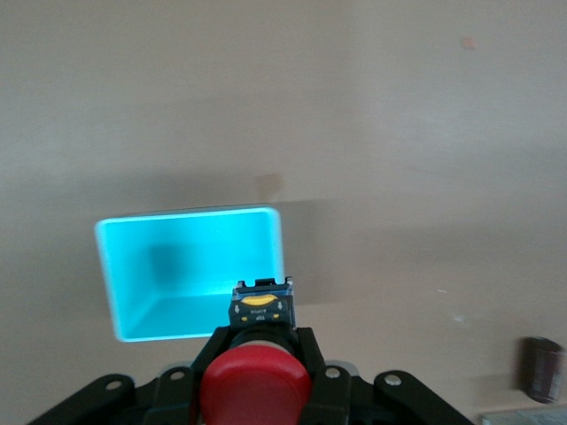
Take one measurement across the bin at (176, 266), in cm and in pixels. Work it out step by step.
Physical size ≈ 14.9 cm
Edges: (105, 283), (284, 264)
Size in pixels = √((284 - 105)² + (283 - 264)²) = 180 px
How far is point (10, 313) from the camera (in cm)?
36.3
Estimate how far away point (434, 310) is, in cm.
36.6
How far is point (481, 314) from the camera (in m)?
0.368
